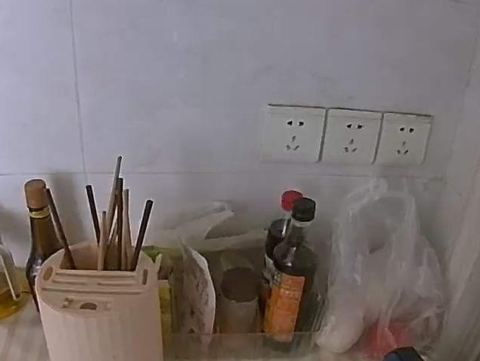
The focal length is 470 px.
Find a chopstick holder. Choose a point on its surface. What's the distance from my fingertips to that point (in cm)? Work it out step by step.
Where the fingertips would meet: at (194, 345), depth ≈ 12.9 cm
Chopstick holder: at (101, 334), depth ≈ 50.4 cm
Ahead = object depth − fingertip depth = 50.4 − 12.9 = 37.5 cm
Right of the fingertips ≈ -9.9 cm
Down from the fingertips ≈ 9.6 cm
Total distance = √(ahead² + right² + down²) = √(37.5² + (-9.9)² + 9.6²) = 40.0 cm
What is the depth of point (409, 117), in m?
0.648
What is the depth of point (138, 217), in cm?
74.0
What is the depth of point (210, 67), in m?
0.612
